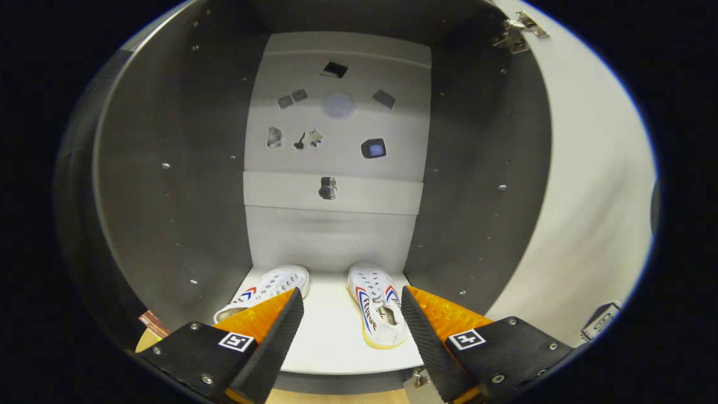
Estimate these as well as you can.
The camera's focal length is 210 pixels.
Q: Does the spot at pixel (178,201) sit beyond the 0.08 meters mark from the camera? Reply YES or NO.
A: YES
Q: What's the depth of the spot at pixel (308,344) in this frame, in m?
A: 0.219 meters
Q: I want to know how far the spot at pixel (254,143) is from the camera. (in m)
A: 0.336 meters
Q: i need the depth for the spot at pixel (325,281)
(in m)
A: 0.382 meters
Q: What's the distance to the spot at pixel (443,122) from the camera position, in m?
A: 0.306 meters
